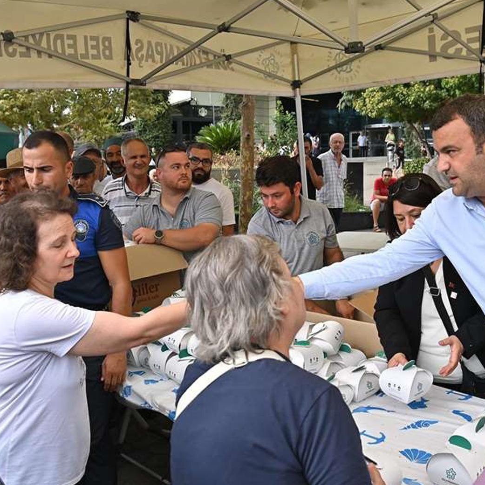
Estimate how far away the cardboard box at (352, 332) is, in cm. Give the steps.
Edges: (307, 311), (378, 354)
Actual size ≈ 39.1 cm
Size in the image = √((378 − 307)² + (354 − 311)²) = 83 px
Focal length ≈ 580 px
Depth = focal length × actual size / size in the image = 580 × 39.1 / 83 = 273.2 cm
